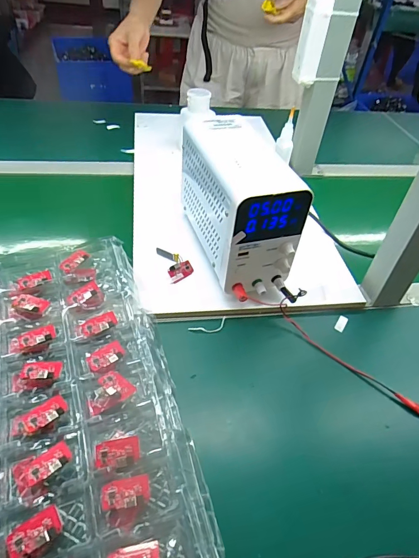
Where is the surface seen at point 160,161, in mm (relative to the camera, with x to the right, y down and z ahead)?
(-92, -218, 693)

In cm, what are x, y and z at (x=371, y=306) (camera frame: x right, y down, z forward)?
(21.4, 3.6, 49.2)

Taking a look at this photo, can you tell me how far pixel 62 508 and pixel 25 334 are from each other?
174mm

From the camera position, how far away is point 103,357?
372 mm

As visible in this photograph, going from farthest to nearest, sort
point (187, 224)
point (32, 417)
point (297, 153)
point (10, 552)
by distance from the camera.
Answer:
point (297, 153), point (187, 224), point (32, 417), point (10, 552)

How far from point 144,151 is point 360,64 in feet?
7.489

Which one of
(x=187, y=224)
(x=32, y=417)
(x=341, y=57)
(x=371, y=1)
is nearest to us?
(x=32, y=417)

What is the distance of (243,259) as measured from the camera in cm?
43.3

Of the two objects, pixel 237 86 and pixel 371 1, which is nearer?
pixel 237 86

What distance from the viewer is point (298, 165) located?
727mm

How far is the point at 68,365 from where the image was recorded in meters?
0.369

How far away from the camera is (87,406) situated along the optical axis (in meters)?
0.344

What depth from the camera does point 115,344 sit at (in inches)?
15.22

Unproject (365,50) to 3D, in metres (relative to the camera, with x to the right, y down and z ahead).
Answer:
(0.974, -1.422, 2.324)

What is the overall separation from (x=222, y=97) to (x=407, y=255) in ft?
2.720

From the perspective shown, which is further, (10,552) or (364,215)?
(364,215)

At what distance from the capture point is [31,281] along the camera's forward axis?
17.19 inches

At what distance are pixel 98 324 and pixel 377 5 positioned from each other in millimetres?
2701

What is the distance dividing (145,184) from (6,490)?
48.0cm

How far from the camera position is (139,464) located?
1.046 feet

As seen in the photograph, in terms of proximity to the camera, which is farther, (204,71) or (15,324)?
(204,71)

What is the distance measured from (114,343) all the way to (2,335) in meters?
0.119

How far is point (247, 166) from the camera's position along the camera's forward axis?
0.407 m
